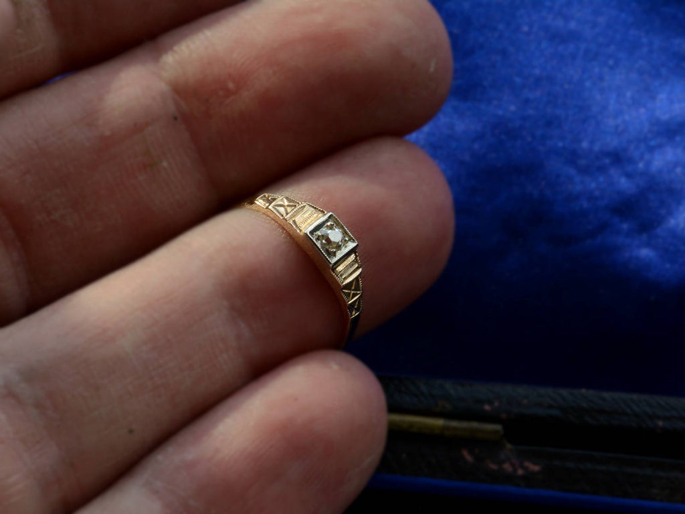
(1) please estimate depth for the gold ring
(a) 21.2cm (b) 11.6cm (c) 38.9cm (d) 6.3cm
Solution: b
(2) Does the square setting sit beyond the 20cm mark from the camera?
(a) Yes (b) No
Solution: b
(3) The spot at (351, 134) — depth?
(a) 12.5cm (b) 5.9cm (c) 2.7cm
Solution: a
